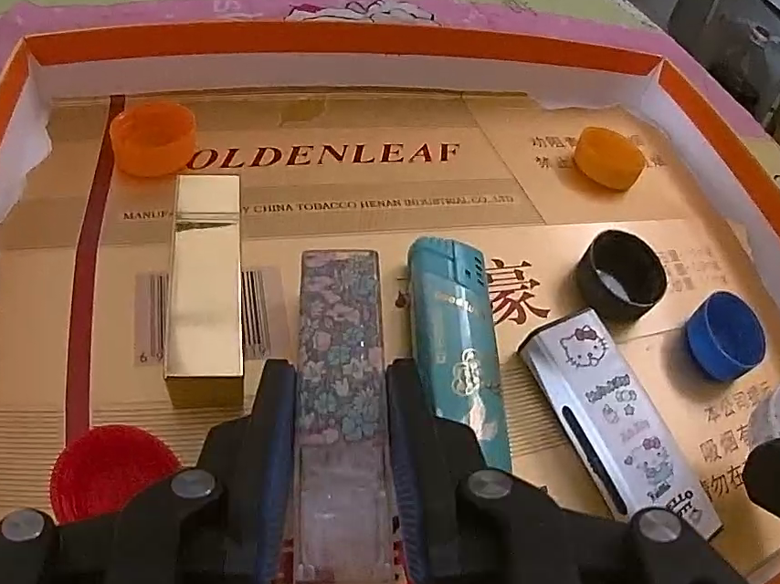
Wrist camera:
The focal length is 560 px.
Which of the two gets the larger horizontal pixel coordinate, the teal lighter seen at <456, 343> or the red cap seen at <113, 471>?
the teal lighter
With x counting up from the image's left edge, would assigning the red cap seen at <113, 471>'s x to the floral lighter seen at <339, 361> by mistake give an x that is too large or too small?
too small
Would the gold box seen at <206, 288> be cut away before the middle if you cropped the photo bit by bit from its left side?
yes
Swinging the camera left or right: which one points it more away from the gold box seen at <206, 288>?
right
